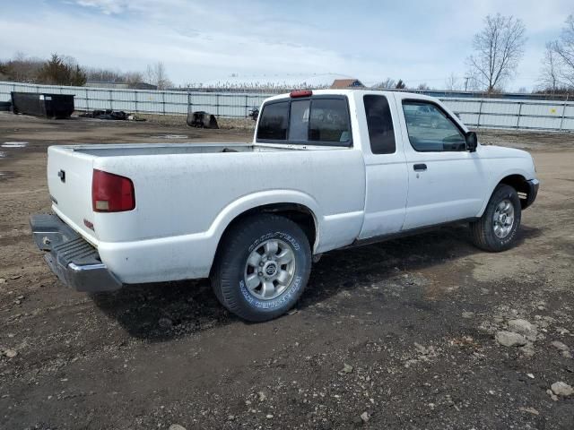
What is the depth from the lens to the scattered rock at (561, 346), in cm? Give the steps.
Edges: (552, 341), (568, 350)
Physical span across the line of sight ≈ 13.9 cm
Span in pixels = √((568 - 552)² + (350 - 341)²) = 18 px
Focal length ≈ 470 px
Depth = focal length · physical span / span in pixels = 470 · 13.9 / 18 = 362.9 cm
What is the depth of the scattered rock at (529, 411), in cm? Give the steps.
Edges: (520, 408), (539, 413)
Physical span across the line of sight ≈ 11.5 cm
Span in pixels = √((539 - 520)² + (413 - 408)²) = 20 px
Depth = focal length · physical span / span in pixels = 470 · 11.5 / 20 = 270.2 cm
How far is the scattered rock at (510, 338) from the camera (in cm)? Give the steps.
Edges: (494, 336), (527, 342)
Physical span across the line of sight ≈ 24.9 cm
Span in pixels = √((527 - 494)² + (342 - 336)²) = 34 px
Depth = focal length · physical span / span in pixels = 470 · 24.9 / 34 = 344.2 cm
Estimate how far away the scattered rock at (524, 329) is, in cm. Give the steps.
Edges: (508, 320), (537, 335)
Physical span across the line of sight ≈ 25.7 cm
Span in pixels = √((537 - 508)² + (335 - 320)²) = 33 px
Depth = focal length · physical span / span in pixels = 470 · 25.7 / 33 = 366.0 cm
